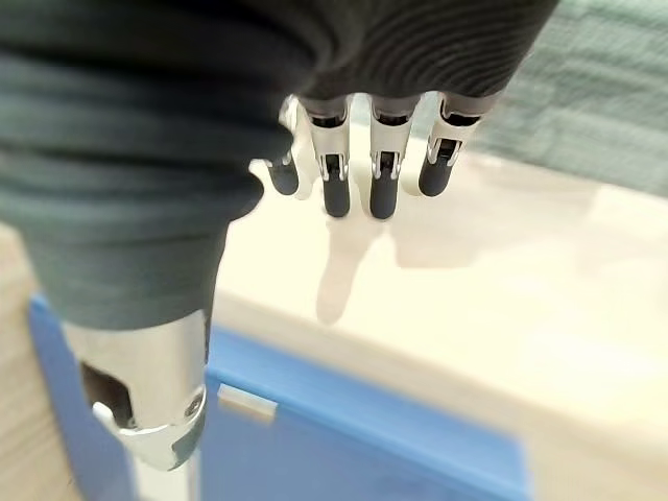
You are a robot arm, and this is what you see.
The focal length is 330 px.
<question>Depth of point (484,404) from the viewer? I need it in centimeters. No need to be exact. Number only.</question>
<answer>19</answer>
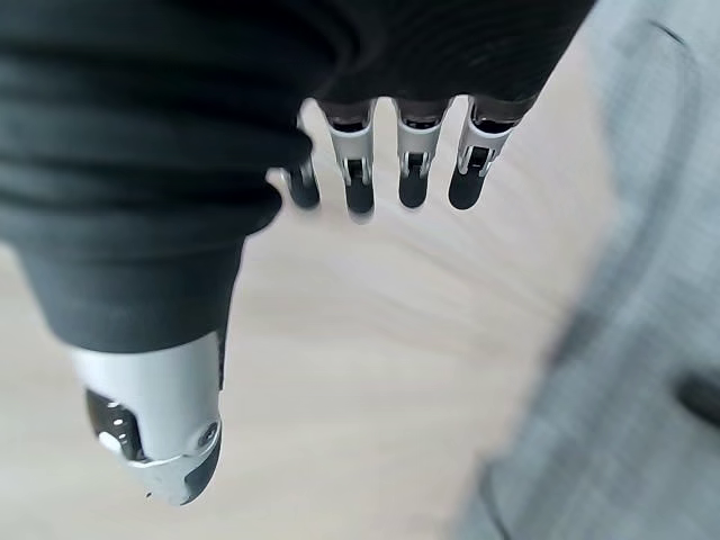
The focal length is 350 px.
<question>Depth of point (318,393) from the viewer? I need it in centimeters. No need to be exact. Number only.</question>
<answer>40</answer>
